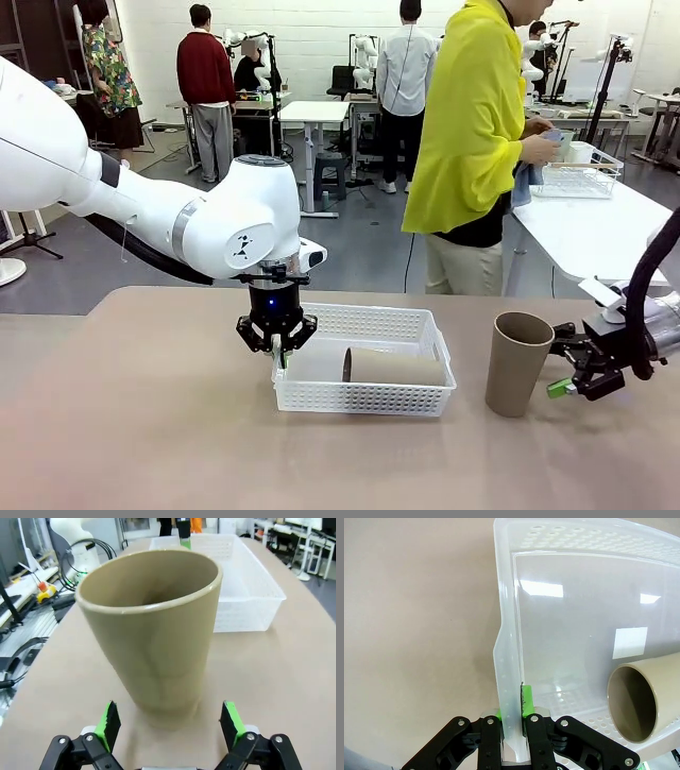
### Say which is more distant from the camera: the standing cup @ [152, 633] or pixel [51, 525].
pixel [51, 525]

### So how far away from us is pixel [123, 695] in this picture? Round it.
around 23 centimeters

### Find the real distance, not the image one, between pixel [240, 730] and the standing cup @ [152, 633]. Round it.
around 7 centimeters

### Compute the depth of pixel [194, 722] in camera coordinates. Round it.
around 20 centimeters

